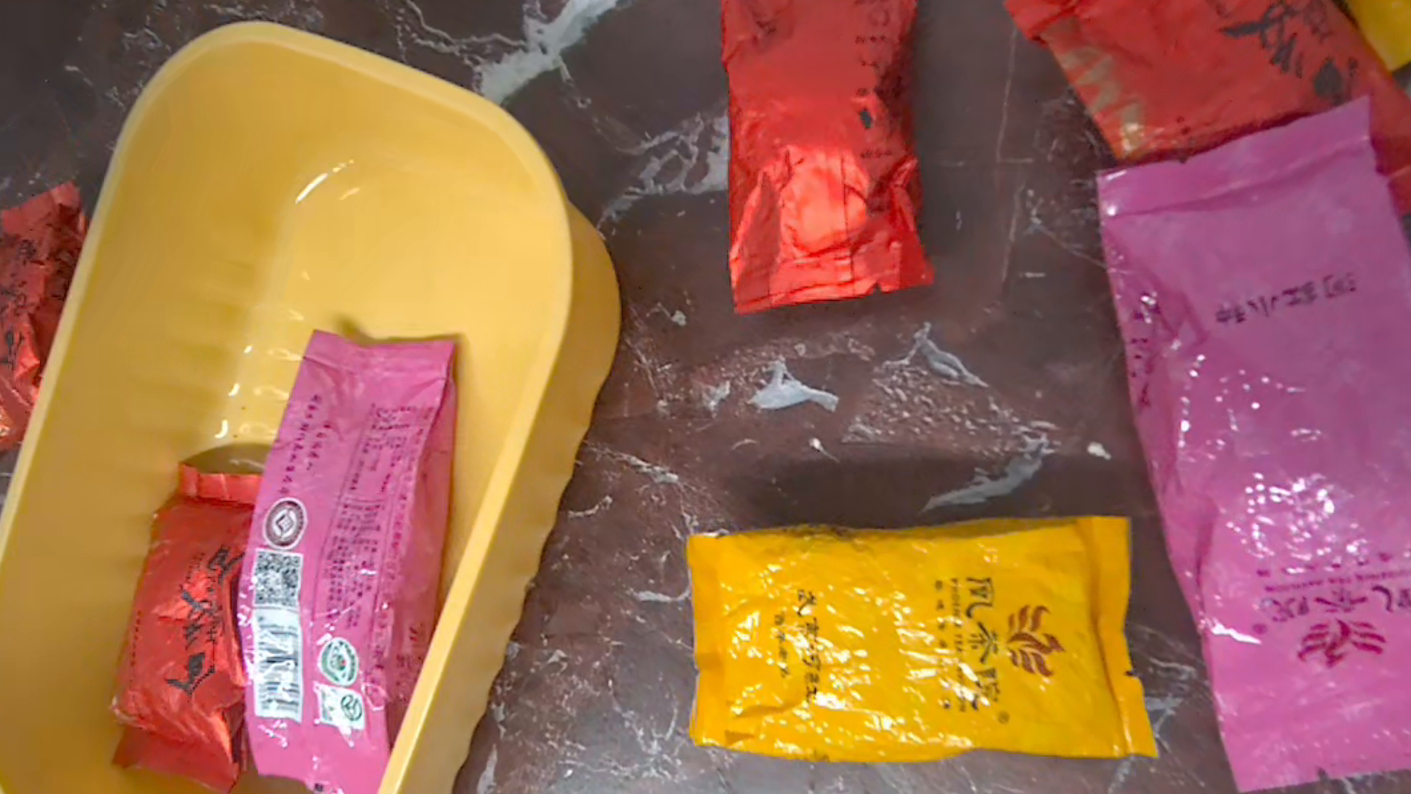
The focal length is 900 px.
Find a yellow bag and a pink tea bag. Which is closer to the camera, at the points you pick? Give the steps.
Yellow bag: at (923, 641), depth ≈ 22.1 cm
Pink tea bag: at (1286, 369), depth ≈ 19.2 cm
Compare the depths: 19.2 < 22.1
Answer: pink tea bag
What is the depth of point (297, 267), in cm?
32.9
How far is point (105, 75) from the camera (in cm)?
37.1
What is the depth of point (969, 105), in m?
0.256
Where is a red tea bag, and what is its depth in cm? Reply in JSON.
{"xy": [1198, 41], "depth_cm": 20.7}
